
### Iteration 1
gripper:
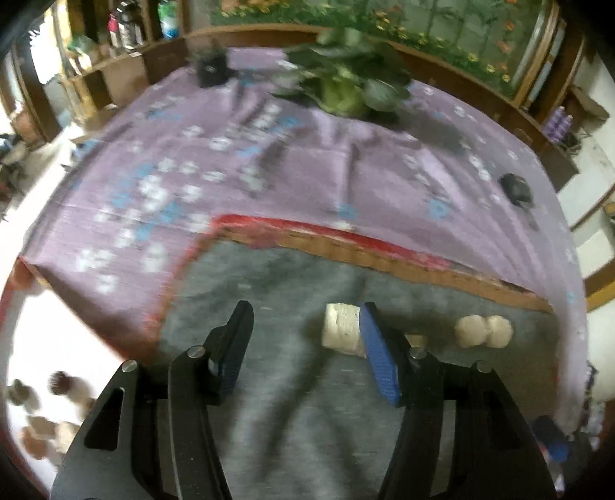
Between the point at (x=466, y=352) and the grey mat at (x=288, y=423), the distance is 5.5 inches.
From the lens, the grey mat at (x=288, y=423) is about 4.5 inches away.
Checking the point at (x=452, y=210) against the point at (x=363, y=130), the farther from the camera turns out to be the point at (x=363, y=130).
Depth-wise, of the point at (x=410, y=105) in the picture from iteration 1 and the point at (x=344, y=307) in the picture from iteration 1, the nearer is the point at (x=344, y=307) in the picture from iteration 1.

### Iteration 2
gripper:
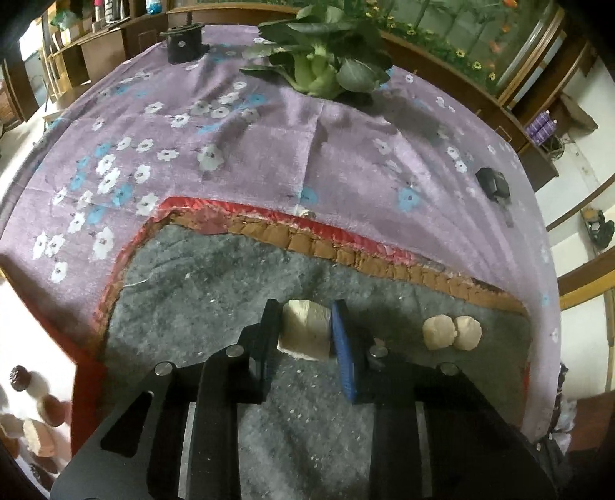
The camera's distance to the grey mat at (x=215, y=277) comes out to 5.2 inches.
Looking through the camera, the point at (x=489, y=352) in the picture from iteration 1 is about 5.5 inches away.
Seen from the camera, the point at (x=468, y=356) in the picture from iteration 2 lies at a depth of 5.8 inches.
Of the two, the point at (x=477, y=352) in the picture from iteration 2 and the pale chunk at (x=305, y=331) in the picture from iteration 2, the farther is the point at (x=477, y=352) in the picture from iteration 2.
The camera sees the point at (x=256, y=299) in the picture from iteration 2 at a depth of 5.2 inches.
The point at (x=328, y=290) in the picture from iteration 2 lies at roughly 5.6 inches from the camera.
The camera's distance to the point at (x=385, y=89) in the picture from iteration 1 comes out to 7.8 inches.
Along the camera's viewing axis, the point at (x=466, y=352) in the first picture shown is 5.5 inches out.
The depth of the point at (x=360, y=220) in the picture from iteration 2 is 6.8 inches.
